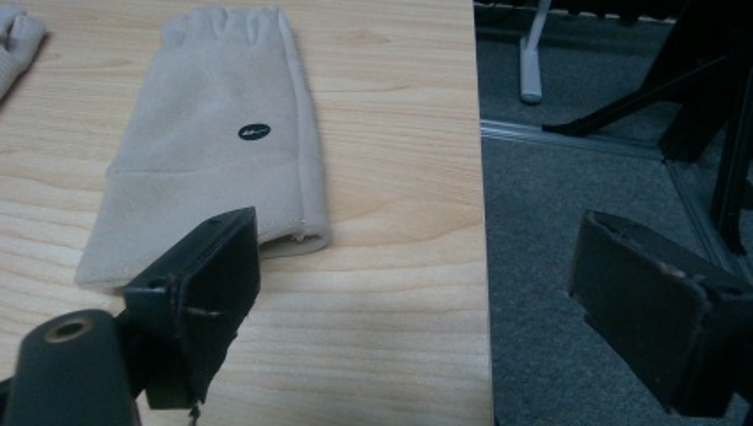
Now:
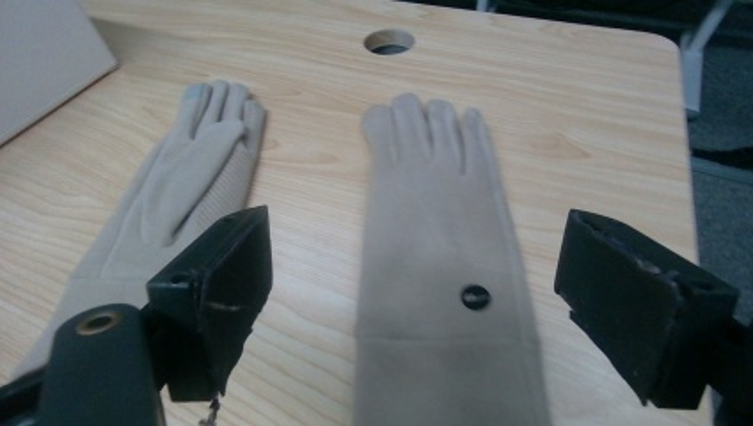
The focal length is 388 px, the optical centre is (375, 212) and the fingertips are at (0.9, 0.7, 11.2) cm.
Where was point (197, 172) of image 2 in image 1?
out of view
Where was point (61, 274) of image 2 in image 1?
out of view
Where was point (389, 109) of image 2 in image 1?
[188, 13]
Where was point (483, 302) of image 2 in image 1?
[261, 133]
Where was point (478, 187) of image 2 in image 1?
[270, 53]
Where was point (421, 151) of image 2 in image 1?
[212, 32]
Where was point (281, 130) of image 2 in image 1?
[67, 46]
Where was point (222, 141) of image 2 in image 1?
out of view
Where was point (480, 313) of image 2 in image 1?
[258, 141]
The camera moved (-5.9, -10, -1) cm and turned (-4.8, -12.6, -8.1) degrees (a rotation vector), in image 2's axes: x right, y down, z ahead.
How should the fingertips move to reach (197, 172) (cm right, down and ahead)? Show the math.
Same point in image 1: out of view, so can't triangulate
Depth ≈ 27.3 cm
Right of the camera ≈ -12.7 cm
Down from the camera ≈ -2.9 cm
From the fingertips = (right, down, depth) - fingertips = (-12.7, -2.9, 27.3) - (0.9, 0.7, 11.2) = (-13.6, -3.6, 16.1) cm
Between the fingers? no
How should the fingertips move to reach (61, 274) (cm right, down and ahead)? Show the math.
Same point in image 1: out of view, so can't triangulate
Depth ≈ 23.1 cm
Right of the camera ≈ -19.0 cm
Down from the camera ≈ 3.7 cm
From the fingertips = (right, down, depth) - fingertips = (-19.0, 3.7, 23.1) - (0.9, 0.7, 11.2) = (-19.9, 3.0, 11.9) cm
Between the fingers? no
